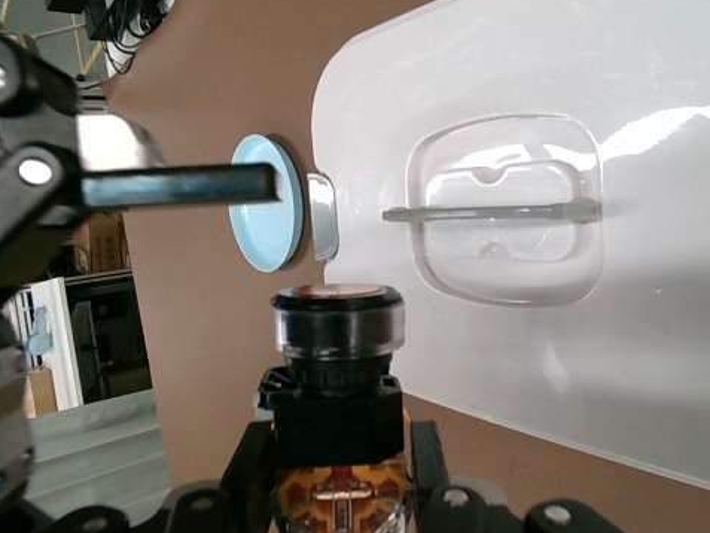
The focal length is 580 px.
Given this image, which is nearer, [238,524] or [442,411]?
[238,524]

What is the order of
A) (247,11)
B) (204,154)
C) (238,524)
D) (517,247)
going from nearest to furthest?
1. (238,524)
2. (517,247)
3. (247,11)
4. (204,154)

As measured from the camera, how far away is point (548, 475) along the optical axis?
1.579ft

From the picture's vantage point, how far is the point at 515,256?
29.4 centimetres

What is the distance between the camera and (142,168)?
15.2 cm

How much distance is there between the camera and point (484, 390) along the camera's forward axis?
12.78 inches

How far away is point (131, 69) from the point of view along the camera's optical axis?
1.172m

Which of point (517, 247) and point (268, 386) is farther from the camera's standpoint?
point (517, 247)

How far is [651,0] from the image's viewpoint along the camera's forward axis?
0.721 feet

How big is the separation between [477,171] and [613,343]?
11.1cm

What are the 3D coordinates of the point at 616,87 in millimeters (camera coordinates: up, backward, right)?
(77, -237, 112)

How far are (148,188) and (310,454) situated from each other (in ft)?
0.258

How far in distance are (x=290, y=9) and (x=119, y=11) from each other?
0.577 m

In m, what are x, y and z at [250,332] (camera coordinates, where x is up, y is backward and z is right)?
(-0.102, -0.908, -0.161)

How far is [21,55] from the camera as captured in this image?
0.486ft

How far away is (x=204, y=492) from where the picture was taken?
12.3 centimetres

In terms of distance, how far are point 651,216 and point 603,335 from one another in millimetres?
60

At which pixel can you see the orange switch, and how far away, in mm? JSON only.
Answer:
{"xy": [337, 402], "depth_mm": 139}
